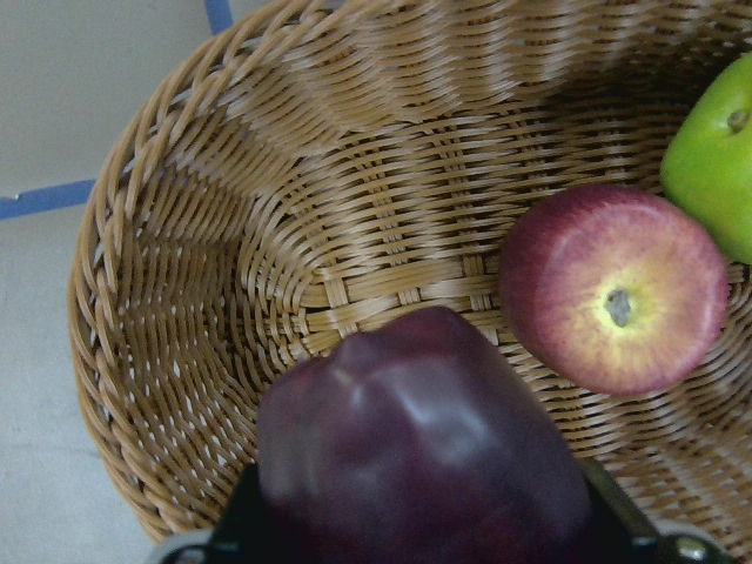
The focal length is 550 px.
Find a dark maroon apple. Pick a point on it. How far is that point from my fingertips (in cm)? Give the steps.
Where the fingertips would meet: at (418, 478), depth ≈ 16.0 cm
Dark maroon apple: at (408, 449), depth ≈ 12.1 cm
Ahead = object depth - fingertip depth = 12.1 - 16.0 = -3.9 cm
Right of the fingertips ≈ -0.5 cm
Down from the fingertips ≈ -2.1 cm
Distance = sqrt(ahead^2 + right^2 + down^2) = sqrt((-3.9)^2 + (-0.5)^2 + (-2.1)^2) = 4.5 cm
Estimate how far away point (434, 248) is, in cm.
24.6
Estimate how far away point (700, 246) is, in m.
0.181
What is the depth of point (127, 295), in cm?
19.1
